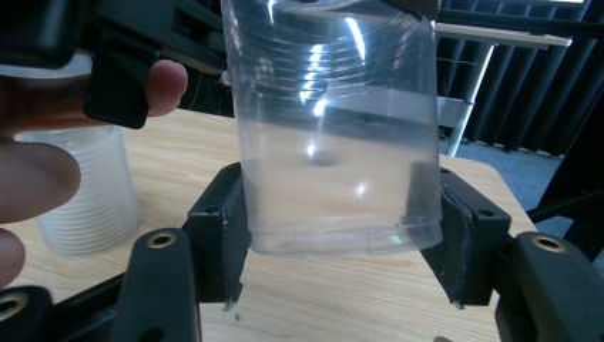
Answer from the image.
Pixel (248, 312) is 0.0 in above the tabletop.
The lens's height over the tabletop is 7.7 in.
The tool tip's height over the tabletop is 5.2 in.
